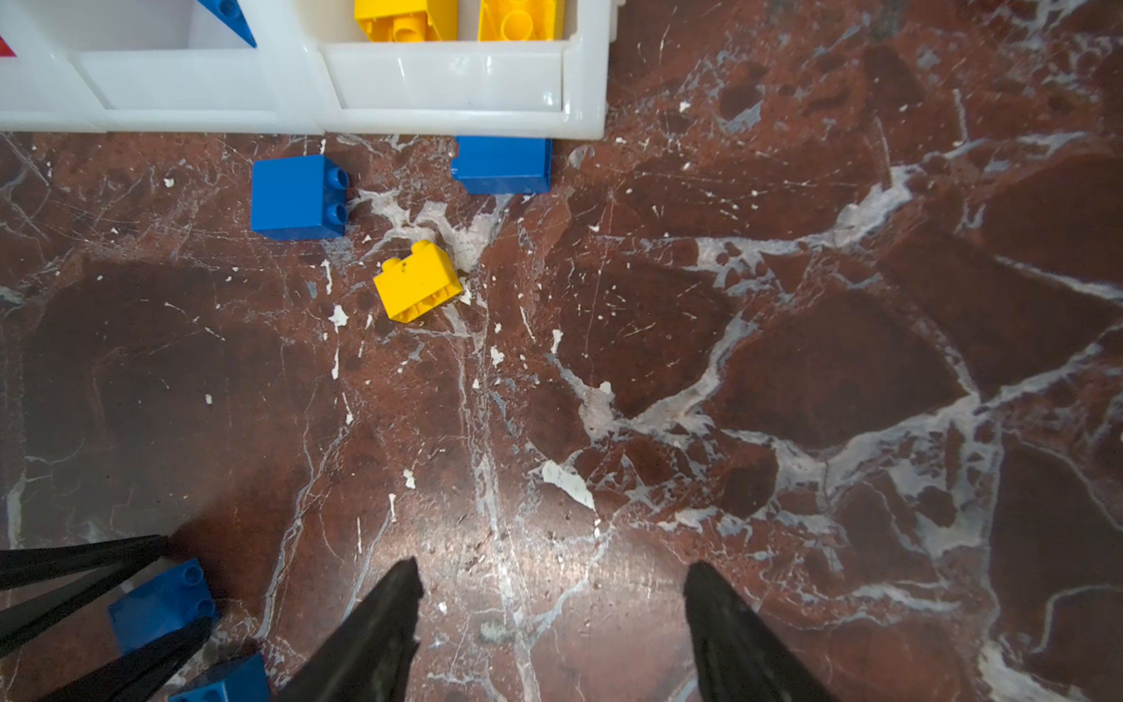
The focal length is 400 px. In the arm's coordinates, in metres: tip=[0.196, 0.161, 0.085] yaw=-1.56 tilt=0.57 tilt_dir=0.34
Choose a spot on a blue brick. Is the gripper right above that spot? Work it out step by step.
Blue brick: pixel (173, 598)
Going straight down, the gripper lands at: (581, 489)
Offset right in the image: about -0.189 m
Offset up in the image: about -0.050 m
Image right, in the arm's axes = (cos(yaw), sin(yaw)) = (cos(-1.56), sin(-1.56)) = (0.011, -1.000)
Image up, in the arm's axes = (-sin(yaw), cos(yaw)) = (1.000, 0.011)
Move = offset right * image right + offset up * image up = -0.189 * (0.011, -1.000) + (-0.050) * (1.000, 0.011) = (-0.052, 0.188) m
New position = tip + move = (0.196, 0.161) + (-0.052, 0.188) = (0.144, 0.349) m
Length of the move = sqrt((-0.052)^2 + 0.188^2) = 0.195 m
Lined up (within 0.02 m)? 0.195 >= 0.02, so no
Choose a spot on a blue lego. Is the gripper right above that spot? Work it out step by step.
Blue lego: pixel (298, 208)
Going straight down, the gripper lands at: (581, 489)
Offset right in the image: about -0.128 m
Offset up in the image: about 0.119 m
Image right, in the arm's axes = (cos(yaw), sin(yaw)) = (cos(-1.56), sin(-1.56)) = (0.011, -1.000)
Image up, in the arm's axes = (-sin(yaw), cos(yaw)) = (1.000, 0.011)
Move = offset right * image right + offset up * image up = -0.128 * (0.011, -1.000) + 0.119 * (1.000, 0.011) = (0.118, 0.129) m
New position = tip + move = (0.196, 0.161) + (0.118, 0.129) = (0.314, 0.290) m
Length of the move = sqrt(0.118^2 + 0.129^2) = 0.175 m
Lined up (within 0.02 m)? 0.175 >= 0.02, so no
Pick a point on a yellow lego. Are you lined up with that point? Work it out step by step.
Yellow lego: pixel (415, 284)
Going straight down, the gripper lands at: (581, 489)
Offset right in the image: about -0.069 m
Offset up in the image: about 0.084 m
Image right, in the arm's axes = (cos(yaw), sin(yaw)) = (cos(-1.56), sin(-1.56)) = (0.011, -1.000)
Image up, in the arm's axes = (-sin(yaw), cos(yaw)) = (1.000, 0.011)
Move = offset right * image right + offset up * image up = -0.069 * (0.011, -1.000) + 0.084 * (1.000, 0.011) = (0.083, 0.070) m
New position = tip + move = (0.196, 0.161) + (0.083, 0.070) = (0.279, 0.231) m
Length of the move = sqrt(0.083^2 + 0.070^2) = 0.109 m
Lined up (within 0.02 m)? 0.109 >= 0.02, so no
